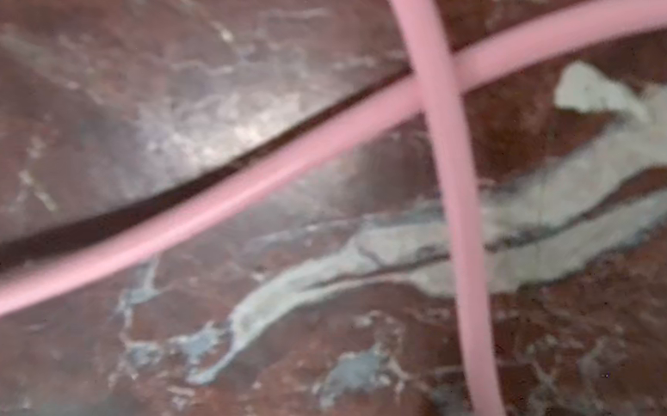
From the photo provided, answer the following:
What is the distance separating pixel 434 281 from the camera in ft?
0.271

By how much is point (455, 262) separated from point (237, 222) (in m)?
0.030

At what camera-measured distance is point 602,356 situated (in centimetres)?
8.2

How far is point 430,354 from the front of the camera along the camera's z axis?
9.1 cm

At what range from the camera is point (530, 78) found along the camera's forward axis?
6.3 cm

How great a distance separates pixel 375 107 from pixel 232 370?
5.2 centimetres

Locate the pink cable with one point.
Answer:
[448,135]

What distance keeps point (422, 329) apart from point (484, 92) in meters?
0.038

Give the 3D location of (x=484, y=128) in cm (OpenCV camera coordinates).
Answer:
(1.8, -0.9, 6.8)

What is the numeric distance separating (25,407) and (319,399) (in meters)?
0.052

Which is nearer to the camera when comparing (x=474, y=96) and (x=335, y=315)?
(x=474, y=96)

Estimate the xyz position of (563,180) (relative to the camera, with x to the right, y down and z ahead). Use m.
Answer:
(0.029, -0.003, 0.069)

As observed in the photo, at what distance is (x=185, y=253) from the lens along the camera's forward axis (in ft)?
0.299

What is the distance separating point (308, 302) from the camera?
0.298 feet

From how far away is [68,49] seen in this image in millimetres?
78

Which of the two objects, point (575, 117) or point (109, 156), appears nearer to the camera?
point (575, 117)

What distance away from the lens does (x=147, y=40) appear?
7.4cm
